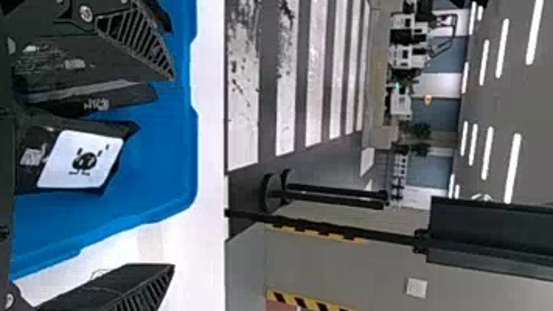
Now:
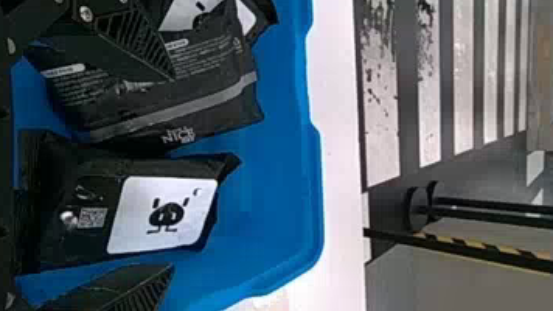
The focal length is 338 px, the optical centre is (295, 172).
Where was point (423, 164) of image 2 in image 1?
[278, 153]
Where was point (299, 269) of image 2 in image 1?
[180, 208]
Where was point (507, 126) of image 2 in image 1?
[348, 125]
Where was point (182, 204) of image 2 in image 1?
[97, 155]
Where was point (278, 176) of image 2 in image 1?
[166, 142]
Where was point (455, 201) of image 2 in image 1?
[304, 187]
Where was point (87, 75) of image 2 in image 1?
[39, 54]
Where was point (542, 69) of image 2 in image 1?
[376, 81]
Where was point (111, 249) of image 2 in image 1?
[40, 183]
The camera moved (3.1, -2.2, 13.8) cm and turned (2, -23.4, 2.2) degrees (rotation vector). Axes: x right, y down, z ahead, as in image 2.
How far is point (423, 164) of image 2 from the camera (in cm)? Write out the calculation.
In image 1: (278, 153)
Lens distortion: small
Corrected for the turn = (278, 153) rotated by (-2, 23.4, -2.2) degrees = (421, 162)
Parallax in x = 421 - 423 = -2 px, too small to triangulate
Estimated depth ≈ 249.0 cm
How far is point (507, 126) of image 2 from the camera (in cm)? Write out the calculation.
In image 1: (348, 125)
Lens distortion: small
Corrected for the turn = (348, 125) rotated by (-2, 23.4, -2.2) degrees = (506, 125)
Parallax in x = 506 - 507 = -1 px, too small to triangulate
Estimated depth ≈ 445.6 cm
